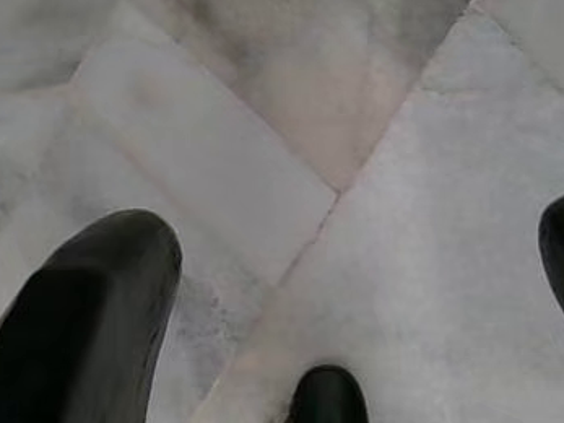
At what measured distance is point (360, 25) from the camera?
66.4 centimetres

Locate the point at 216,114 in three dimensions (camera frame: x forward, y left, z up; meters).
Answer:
(0.673, 0.067, 0.098)

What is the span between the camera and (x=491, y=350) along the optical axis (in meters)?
0.623

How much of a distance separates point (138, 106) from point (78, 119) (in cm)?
6.7

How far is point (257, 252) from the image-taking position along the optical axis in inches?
25.79

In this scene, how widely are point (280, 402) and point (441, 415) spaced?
15.1 cm

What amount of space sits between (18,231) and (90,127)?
0.133 m

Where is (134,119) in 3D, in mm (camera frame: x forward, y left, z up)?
(684, 154, 95)

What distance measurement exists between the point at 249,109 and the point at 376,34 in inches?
5.75

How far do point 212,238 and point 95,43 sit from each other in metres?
0.245

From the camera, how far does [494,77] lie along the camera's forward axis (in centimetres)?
64.4

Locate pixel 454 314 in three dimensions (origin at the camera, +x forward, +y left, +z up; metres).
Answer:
(0.629, -0.162, -0.097)

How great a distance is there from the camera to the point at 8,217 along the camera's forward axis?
0.692 metres

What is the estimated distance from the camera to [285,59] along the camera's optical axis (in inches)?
26.38

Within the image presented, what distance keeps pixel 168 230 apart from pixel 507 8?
61.4 centimetres

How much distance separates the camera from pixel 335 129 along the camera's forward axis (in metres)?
0.657

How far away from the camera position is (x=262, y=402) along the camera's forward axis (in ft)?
2.108

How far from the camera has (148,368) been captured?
9.9cm
